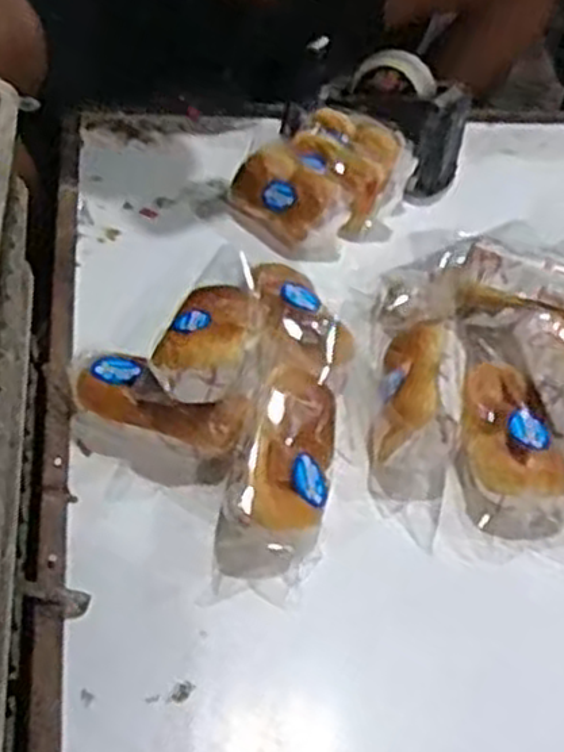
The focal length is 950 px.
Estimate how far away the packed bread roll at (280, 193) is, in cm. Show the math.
Edges: (225, 198), (346, 198)
Real size ≈ 12.3 cm
Size in pixels = 346 - 225 = 121 px
Distance = focal length · real size / size in pixels = 950 · 12.3 / 121 = 96.6 cm
